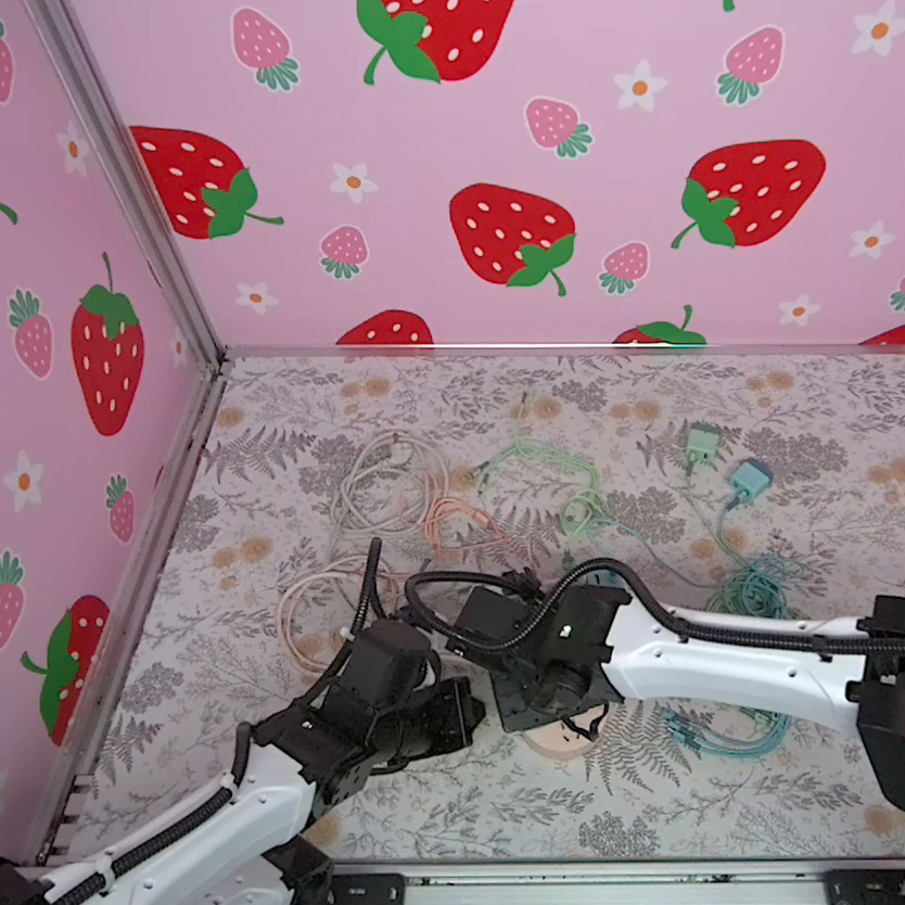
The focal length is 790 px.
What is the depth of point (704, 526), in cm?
103.8
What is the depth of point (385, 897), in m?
0.764
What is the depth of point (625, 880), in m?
0.789
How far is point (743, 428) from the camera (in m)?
1.153
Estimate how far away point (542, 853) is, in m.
0.799
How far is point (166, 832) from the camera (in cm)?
50.4
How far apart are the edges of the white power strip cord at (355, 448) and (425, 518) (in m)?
0.146
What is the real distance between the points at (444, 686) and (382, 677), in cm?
12.1
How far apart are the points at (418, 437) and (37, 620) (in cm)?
50.0
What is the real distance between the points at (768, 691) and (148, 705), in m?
0.718
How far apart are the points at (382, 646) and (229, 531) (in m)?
0.466
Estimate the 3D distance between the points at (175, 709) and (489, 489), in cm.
45.2
